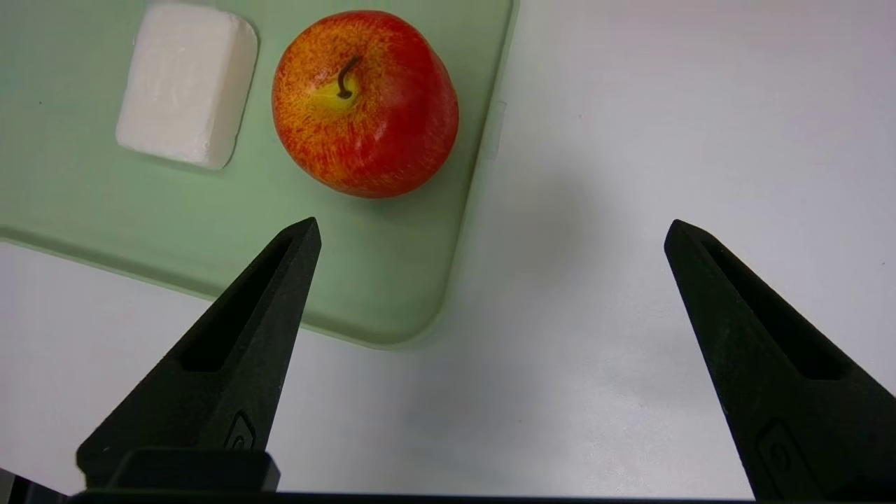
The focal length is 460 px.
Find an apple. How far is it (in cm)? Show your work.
Location: (366, 106)
Edge pixels: (308, 27), (420, 185)
Span in pixels = √((420 - 308)² + (185 - 27)²) = 194 px
True span ≈ 8.0 cm
Distance from the camera = focal length × true span / span in pixels = 460 × 8.0 / 194 = 19.0 cm
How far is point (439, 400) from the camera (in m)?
0.238
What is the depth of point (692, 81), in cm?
22.4
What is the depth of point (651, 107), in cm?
22.7
